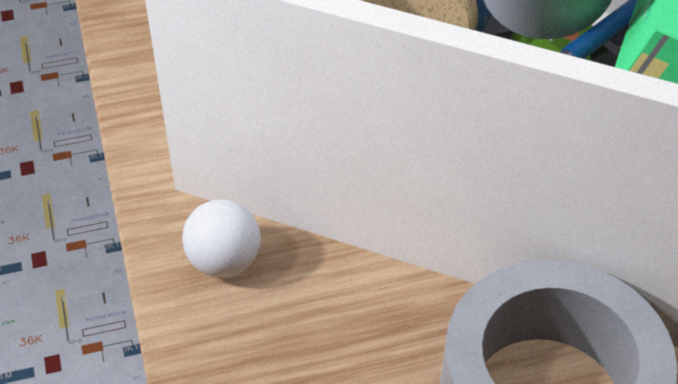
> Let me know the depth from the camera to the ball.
62.5 centimetres
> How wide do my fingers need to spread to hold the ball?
4.2 centimetres
